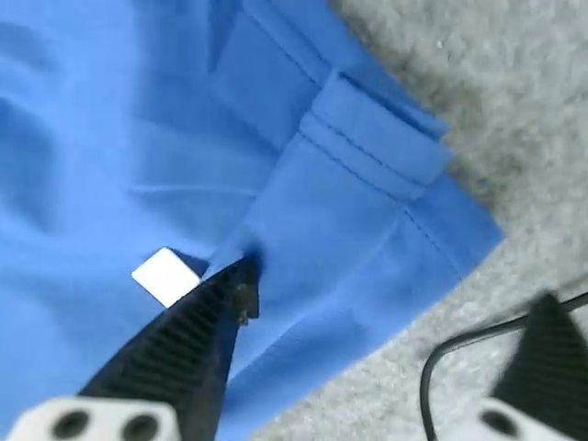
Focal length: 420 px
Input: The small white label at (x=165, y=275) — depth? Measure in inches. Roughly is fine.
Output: 6 inches
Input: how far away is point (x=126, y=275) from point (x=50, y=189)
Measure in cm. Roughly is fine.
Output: 4 centimetres
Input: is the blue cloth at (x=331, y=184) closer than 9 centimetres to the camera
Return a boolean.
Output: false
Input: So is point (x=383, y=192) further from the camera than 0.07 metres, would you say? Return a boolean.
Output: true
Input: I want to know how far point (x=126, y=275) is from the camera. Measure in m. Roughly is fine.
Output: 0.15 metres
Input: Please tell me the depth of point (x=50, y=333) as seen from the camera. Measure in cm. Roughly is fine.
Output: 17 centimetres
